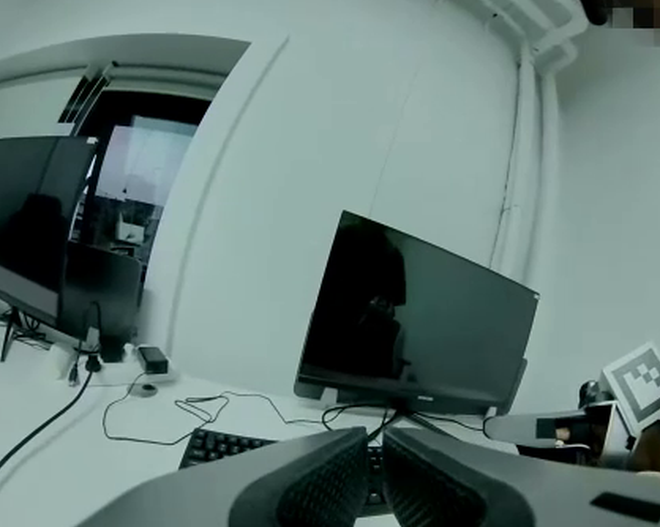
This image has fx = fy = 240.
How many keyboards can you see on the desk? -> I can see one keyboard.
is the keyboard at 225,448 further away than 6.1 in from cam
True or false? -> true
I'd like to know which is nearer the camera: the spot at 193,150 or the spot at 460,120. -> spot at 193,150
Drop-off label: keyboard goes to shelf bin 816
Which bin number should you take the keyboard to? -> Bin 816
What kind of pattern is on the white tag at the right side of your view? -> A blocky black-and-white square marker pattern
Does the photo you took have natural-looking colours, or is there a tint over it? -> There is a cool, greenish tint over the whole photo.
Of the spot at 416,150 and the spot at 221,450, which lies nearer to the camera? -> spot at 221,450
